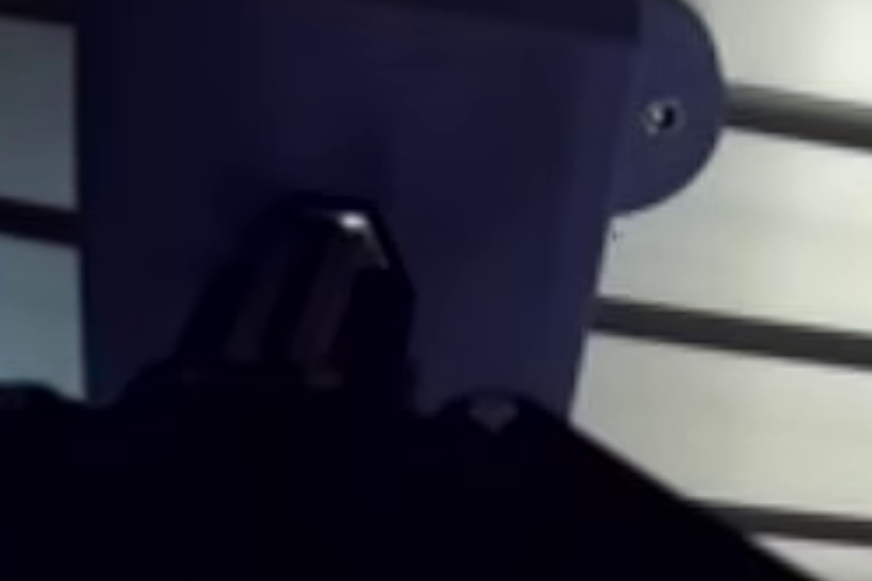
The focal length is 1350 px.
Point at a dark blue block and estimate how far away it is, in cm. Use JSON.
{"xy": [358, 12], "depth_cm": 16.8}
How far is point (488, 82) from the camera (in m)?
0.171
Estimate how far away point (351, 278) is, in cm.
16.5
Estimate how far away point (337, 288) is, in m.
0.160
